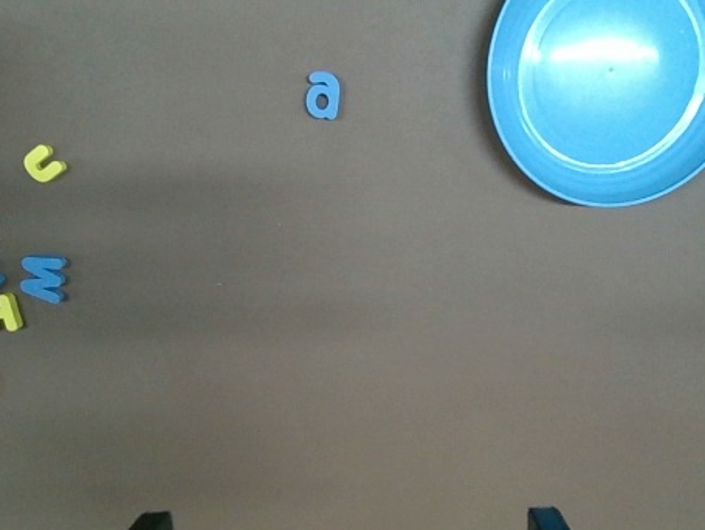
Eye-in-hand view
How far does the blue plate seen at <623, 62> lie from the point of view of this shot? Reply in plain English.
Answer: The blue plate seen at <623, 62> appears at a camera distance of 44.0 centimeters.
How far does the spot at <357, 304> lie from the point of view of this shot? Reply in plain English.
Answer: The spot at <357, 304> appears at a camera distance of 50.1 centimeters.
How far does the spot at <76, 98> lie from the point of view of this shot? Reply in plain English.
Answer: The spot at <76, 98> appears at a camera distance of 46.7 centimeters.
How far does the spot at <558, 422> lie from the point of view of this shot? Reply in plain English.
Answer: The spot at <558, 422> appears at a camera distance of 52.3 centimeters.
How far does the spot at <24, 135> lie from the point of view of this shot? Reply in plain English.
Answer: The spot at <24, 135> appears at a camera distance of 47.5 centimeters.
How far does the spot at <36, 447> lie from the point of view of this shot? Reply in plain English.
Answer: The spot at <36, 447> appears at a camera distance of 54.7 centimeters.
